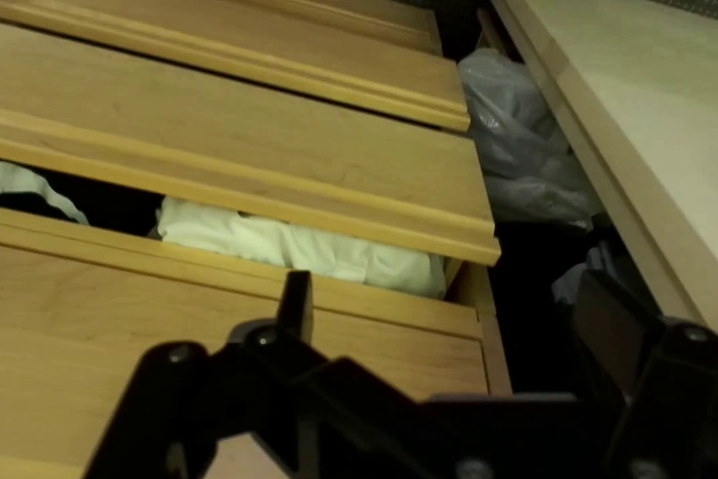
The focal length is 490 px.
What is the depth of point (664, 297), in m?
0.42
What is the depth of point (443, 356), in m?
0.44
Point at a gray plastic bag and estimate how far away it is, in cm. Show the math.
Location: (536, 181)
Endpoints: (465, 58), (553, 220)
Apparent size = √((553 - 465)² + (220 - 58)²) = 184 px
Real size ≈ 31.9 cm
Distance = focal length · real size / apparent size = 490 · 31.9 / 184 = 85.0 cm
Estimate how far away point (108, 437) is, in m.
0.08
